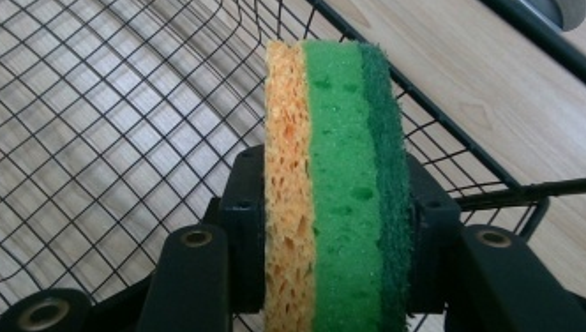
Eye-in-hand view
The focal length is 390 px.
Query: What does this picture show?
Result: It shows a gripper holding a layered sponge over a wire basket.
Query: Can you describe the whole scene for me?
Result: A black gripper is holding a sponge made of orange, bright green and dark green layers. Beneath it is a dark wire mesh basket, and a pale wood-grain surface shows through and around the mesh. Part of a grey object is visible in the top right corner.
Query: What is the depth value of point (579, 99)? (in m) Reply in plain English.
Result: Point (579, 99) sits about 0.214 metres away.
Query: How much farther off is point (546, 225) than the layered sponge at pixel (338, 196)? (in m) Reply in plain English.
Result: 0.123 metres behind.
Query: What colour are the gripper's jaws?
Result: The gripper's jaws are black.
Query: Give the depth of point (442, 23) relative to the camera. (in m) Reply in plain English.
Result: Roughly 0.211 metres from the viewpoint.
